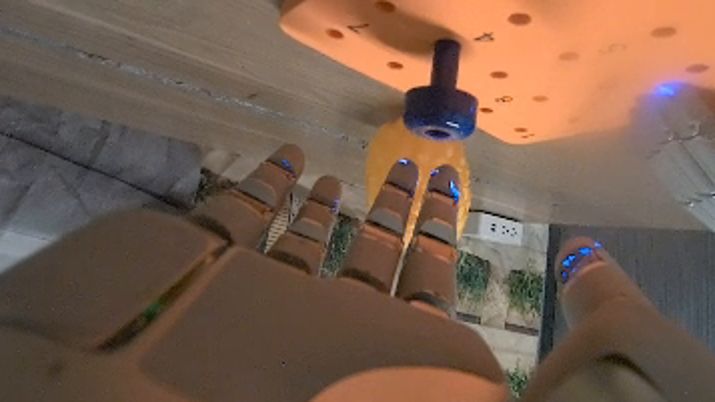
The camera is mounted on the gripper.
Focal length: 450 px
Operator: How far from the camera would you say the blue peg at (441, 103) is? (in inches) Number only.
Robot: 8
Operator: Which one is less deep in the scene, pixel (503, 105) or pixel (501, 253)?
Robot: pixel (503, 105)
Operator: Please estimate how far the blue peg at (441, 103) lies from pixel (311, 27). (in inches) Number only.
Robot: 3
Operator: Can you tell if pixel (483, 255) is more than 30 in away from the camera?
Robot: yes
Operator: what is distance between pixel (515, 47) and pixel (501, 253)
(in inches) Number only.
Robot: 34
